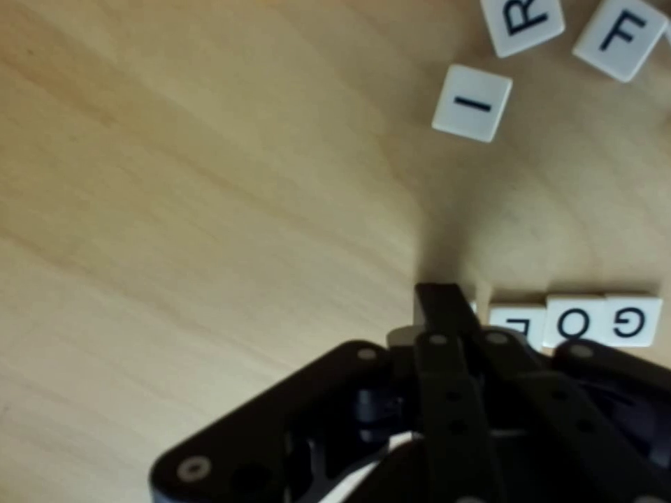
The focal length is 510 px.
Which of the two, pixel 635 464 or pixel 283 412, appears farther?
pixel 283 412

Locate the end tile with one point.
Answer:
(474, 308)

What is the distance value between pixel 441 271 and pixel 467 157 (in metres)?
0.038

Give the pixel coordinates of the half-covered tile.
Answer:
(513, 318)

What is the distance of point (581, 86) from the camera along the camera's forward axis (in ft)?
0.489

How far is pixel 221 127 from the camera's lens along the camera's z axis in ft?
0.520

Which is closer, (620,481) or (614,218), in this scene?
(620,481)

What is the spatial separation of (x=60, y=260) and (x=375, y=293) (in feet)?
0.353

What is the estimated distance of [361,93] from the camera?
0.153 meters

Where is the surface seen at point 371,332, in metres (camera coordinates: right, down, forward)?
(0.013, 0.028, 0.180)

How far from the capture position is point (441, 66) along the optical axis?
0.489 feet

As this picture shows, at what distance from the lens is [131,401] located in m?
0.195

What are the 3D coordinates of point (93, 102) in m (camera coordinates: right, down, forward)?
(-0.073, -0.045, 0.158)

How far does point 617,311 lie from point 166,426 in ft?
0.554

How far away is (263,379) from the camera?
0.189 metres

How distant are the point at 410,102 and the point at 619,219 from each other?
0.077m

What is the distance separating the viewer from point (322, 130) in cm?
15.7

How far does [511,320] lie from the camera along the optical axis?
17.2 cm

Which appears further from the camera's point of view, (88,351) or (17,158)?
(88,351)
